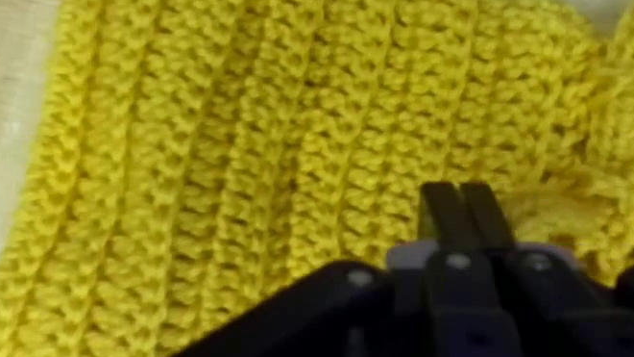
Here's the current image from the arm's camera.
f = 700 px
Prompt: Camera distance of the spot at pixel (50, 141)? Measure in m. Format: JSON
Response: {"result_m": 0.224}

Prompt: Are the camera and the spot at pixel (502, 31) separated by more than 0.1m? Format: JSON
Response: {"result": true}

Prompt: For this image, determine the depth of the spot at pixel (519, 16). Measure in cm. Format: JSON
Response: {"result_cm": 19.6}

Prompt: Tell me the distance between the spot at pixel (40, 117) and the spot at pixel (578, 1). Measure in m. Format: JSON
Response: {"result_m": 0.184}

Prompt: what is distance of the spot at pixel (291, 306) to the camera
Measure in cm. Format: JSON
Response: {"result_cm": 11.3}

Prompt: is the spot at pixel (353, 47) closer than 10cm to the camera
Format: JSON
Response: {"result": false}

